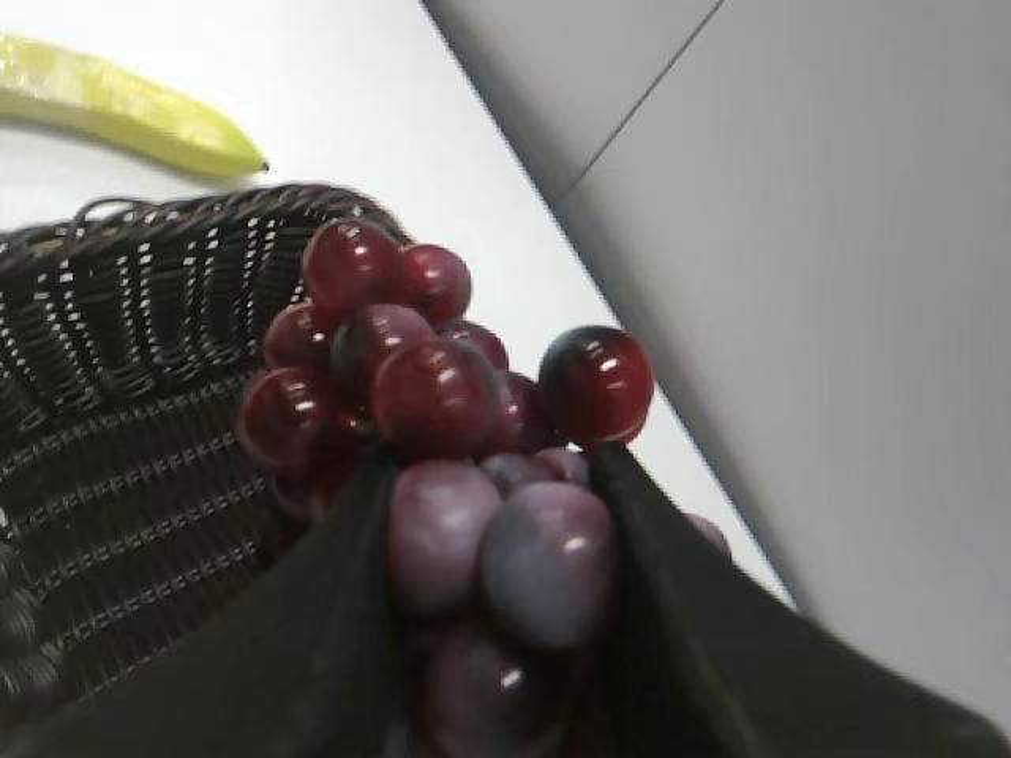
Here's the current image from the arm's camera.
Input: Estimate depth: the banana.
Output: around 34.3 cm
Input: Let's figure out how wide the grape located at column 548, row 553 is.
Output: around 1.6 cm
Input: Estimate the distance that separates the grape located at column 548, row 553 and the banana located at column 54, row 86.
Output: around 35.5 cm
